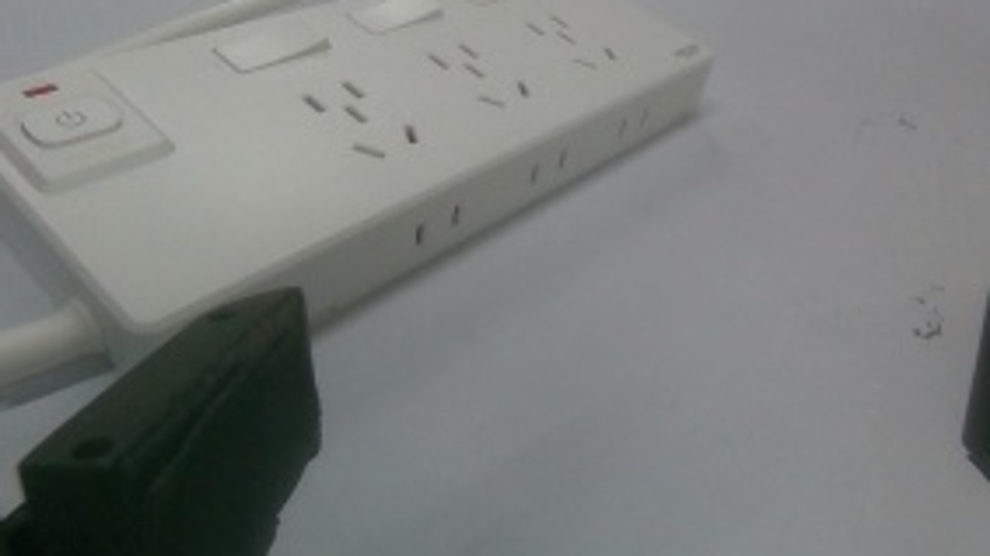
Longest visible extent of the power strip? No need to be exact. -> 21 centimeters
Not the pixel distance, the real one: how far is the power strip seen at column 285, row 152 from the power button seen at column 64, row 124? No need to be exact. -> 5 centimeters
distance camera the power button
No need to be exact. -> 17 centimeters
